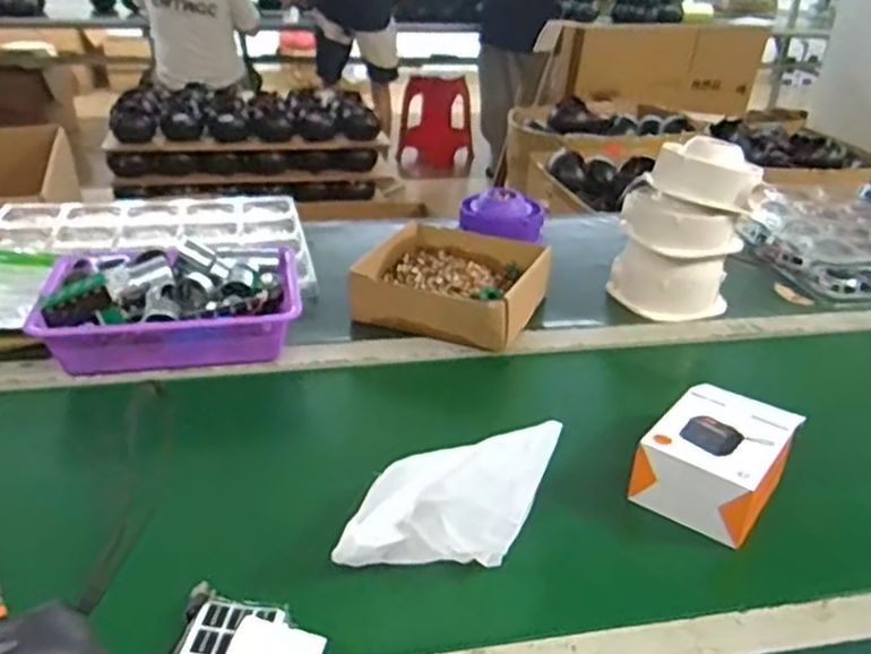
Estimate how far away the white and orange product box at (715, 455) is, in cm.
68.2
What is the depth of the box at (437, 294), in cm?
98.1
